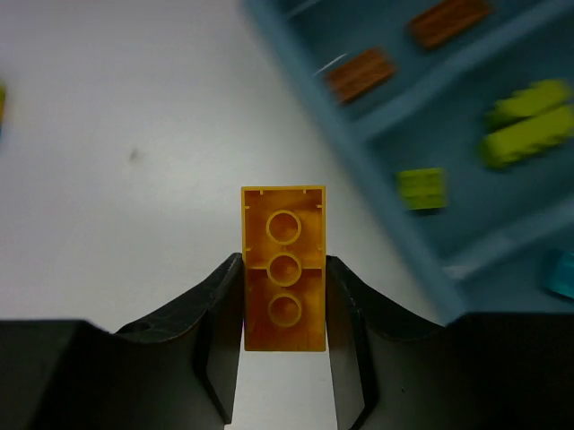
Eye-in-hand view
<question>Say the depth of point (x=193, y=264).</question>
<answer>30.8cm.</answer>
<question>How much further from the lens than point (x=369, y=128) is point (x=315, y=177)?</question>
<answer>5.4cm.</answer>
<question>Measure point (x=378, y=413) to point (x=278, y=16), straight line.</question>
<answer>23.5cm.</answer>
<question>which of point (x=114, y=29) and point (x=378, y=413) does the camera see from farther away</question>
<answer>Point (x=114, y=29).</answer>
